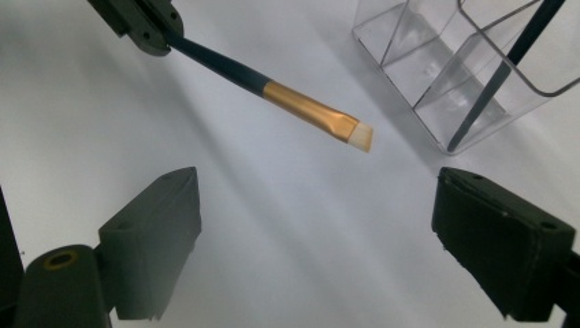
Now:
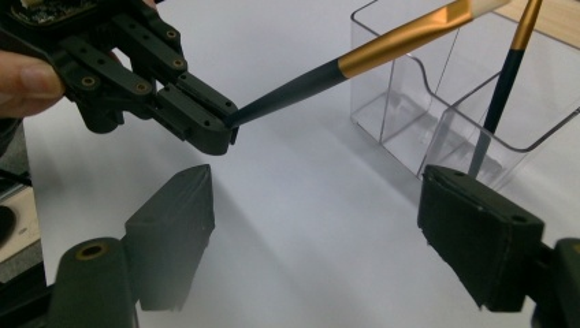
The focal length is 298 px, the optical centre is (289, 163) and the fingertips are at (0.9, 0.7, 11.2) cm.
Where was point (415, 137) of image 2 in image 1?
[419, 64]
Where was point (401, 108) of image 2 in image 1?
[412, 29]
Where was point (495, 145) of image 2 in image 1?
[516, 83]
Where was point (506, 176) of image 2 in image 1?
[508, 125]
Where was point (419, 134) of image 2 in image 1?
[424, 62]
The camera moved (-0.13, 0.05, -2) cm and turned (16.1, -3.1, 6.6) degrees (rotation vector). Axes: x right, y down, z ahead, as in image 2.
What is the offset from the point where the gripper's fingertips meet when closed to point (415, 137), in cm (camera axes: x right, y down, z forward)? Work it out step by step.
Same point in image 1: (419, 64)
Lens distortion: small
Without the rotation = (419, 64) rotated by (-16.1, 3.1, -6.6) degrees = (423, 135)
Shift in x = 423 - 415 = 8 px, too small to triangulate
Estimated depth ≈ 20.4 cm
Right of the camera = (x - centre x) * depth / focal length = (415 - 289) * 20.4 / 298 = 8.6 cm
Down from the camera = (y - centre y) * depth / focal length = (137 - 163) * 20.4 / 298 = -1.8 cm
From the fingertips = (right, down, depth) - fingertips = (8.6, -1.8, 20.4) - (0.9, 0.7, 11.2) = (7.7, -2.5, 9.2) cm
Between the fingers? no
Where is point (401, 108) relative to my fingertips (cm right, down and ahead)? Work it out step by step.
Same point in image 1: (412, 29)
Lens distortion: small
Without the rotation = (412, 29) rotated by (-16.1, 3.1, -6.6) degrees = (409, 106)
Shift in x = 409 - 401 = 8 px, too small to triangulate
Estimated depth ≈ 19.9 cm
Right of the camera = (x - centre x) * depth / focal length = (401 - 289) * 19.9 / 298 = 7.5 cm
Down from the camera = (y - centre y) * depth / focal length = (108 - 163) * 19.9 / 298 = -3.7 cm
From the fingertips = (right, down, depth) - fingertips = (7.5, -3.7, 19.9) - (0.9, 0.7, 11.2) = (6.6, -4.4, 8.7) cm
Between the fingers? no
